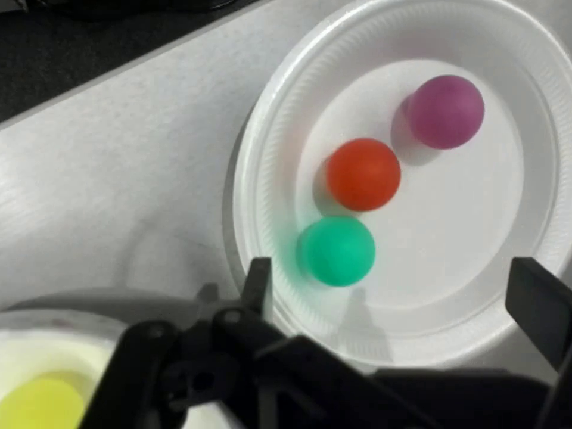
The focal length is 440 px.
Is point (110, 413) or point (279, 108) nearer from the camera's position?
point (110, 413)

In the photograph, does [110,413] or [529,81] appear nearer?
[110,413]

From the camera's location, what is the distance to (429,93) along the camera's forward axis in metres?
0.22

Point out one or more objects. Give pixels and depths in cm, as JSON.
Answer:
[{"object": "shallow white plate-like bowl", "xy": [569, 149], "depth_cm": 25.5}, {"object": "red ball", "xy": [363, 174], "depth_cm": 22.1}, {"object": "purple ball", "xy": [447, 112], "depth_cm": 21.9}, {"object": "green ball", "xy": [338, 251], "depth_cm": 22.4}]

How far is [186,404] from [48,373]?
14.3 cm

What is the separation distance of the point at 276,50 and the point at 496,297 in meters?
0.20

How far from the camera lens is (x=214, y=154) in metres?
0.23

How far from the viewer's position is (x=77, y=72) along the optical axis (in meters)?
0.92

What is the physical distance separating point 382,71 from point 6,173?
196 millimetres

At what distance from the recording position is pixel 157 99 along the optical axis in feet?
0.73

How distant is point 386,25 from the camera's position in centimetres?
21.9

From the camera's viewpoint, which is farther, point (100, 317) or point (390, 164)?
point (390, 164)

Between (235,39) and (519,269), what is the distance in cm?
17.1

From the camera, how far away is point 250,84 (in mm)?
231

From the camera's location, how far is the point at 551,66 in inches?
9.31

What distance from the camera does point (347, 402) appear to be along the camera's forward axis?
79 millimetres

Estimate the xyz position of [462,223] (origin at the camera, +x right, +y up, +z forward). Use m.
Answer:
(0.111, -0.005, 0.272)

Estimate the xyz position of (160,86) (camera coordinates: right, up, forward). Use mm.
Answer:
(-63, 64, 222)
